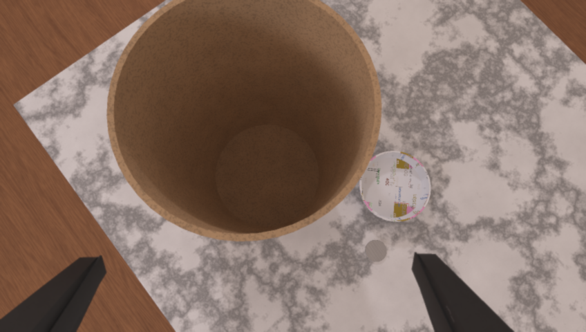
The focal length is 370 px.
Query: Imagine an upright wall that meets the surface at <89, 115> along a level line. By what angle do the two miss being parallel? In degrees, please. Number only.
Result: 90
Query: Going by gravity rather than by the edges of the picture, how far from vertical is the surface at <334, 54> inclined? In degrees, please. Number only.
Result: 1
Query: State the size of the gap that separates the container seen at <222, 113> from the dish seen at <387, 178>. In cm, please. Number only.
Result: 4
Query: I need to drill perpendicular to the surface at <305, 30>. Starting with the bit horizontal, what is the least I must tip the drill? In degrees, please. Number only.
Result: 0
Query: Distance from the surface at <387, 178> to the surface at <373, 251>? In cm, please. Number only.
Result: 8
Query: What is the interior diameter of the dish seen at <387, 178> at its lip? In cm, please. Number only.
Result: 7
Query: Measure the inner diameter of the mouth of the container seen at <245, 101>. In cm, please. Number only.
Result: 13
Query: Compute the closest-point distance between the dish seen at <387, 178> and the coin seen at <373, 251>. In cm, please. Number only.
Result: 2
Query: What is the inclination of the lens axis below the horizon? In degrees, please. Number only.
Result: 79
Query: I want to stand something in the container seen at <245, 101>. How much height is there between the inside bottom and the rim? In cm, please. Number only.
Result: 22
